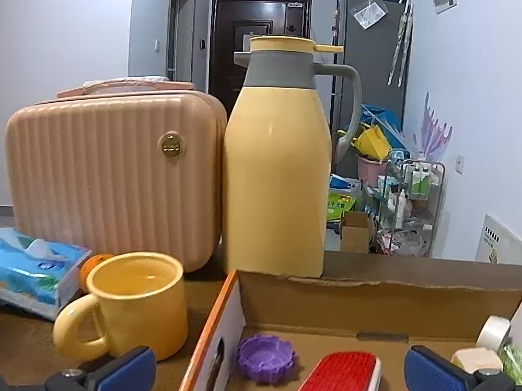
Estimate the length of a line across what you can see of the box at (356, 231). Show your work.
True span ~ 19.1 cm
Edge pixels: (340, 231), (373, 233)
Apparent span = sqrt((373 - 340)**2 + (233 - 231)**2) = 33 px
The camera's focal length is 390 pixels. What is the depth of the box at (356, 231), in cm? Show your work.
Distance from the camera = focal length * true span / apparent span = 390 * 19.1 / 33 = 225.7 cm
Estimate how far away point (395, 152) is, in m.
2.26
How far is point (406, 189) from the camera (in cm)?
197.7
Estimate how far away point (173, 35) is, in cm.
330.3
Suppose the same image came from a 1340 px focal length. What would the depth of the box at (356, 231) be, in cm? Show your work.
Distance from the camera = focal length * true span / apparent span = 1340 * 19.1 / 33 = 775.6 cm
